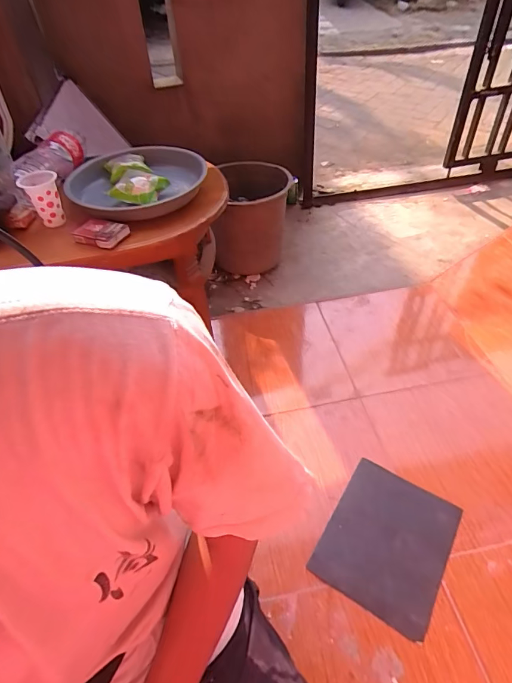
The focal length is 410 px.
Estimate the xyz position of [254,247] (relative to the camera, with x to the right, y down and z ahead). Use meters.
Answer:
(-0.006, -0.353, 1.531)

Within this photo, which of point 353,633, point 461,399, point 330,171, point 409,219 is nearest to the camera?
point 353,633

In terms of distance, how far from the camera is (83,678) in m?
0.370

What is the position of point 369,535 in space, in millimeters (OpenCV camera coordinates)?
(235, 404, 847)

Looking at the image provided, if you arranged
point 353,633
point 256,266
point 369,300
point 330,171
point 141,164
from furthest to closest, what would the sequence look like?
1. point 330,171
2. point 256,266
3. point 369,300
4. point 141,164
5. point 353,633

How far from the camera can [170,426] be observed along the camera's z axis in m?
0.188

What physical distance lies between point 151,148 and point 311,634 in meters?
1.087

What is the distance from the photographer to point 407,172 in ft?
7.127

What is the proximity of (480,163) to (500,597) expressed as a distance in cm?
195.2

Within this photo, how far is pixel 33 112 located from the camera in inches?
44.34

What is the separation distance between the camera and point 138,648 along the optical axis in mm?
417

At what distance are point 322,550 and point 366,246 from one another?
49.92 inches

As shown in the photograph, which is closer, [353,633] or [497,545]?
[353,633]

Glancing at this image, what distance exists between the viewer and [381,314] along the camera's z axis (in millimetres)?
1315

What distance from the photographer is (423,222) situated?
1.811m

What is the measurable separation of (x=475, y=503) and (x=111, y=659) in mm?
784

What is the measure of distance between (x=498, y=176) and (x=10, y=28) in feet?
6.887

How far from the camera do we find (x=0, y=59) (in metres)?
1.043

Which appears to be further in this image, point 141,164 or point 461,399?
point 461,399

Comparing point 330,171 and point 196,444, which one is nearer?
point 196,444

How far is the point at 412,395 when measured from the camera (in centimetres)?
107.5

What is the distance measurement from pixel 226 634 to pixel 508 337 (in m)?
1.153

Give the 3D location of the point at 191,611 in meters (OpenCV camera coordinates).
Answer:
(-0.066, 0.277, 0.418)
